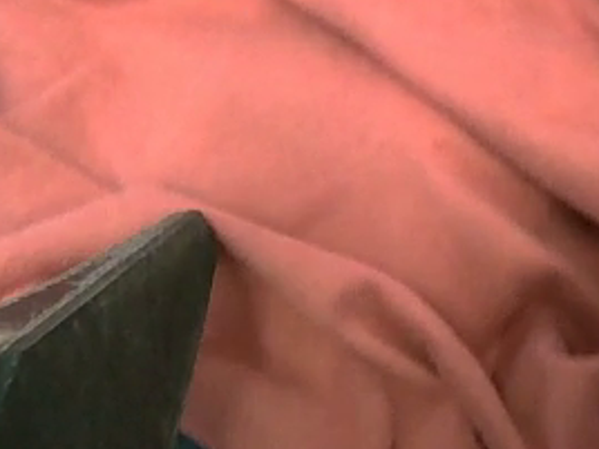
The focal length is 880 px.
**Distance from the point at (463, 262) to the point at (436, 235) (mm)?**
7 mm or so.

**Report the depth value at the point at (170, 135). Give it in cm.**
Looks like 17.9 cm.

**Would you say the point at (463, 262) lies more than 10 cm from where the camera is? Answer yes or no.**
yes

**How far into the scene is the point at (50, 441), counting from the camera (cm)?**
Depth: 10.2 cm.

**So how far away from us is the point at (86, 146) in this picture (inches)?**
Somewhere near 7.4 in.

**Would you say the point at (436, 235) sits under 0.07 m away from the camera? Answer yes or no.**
no

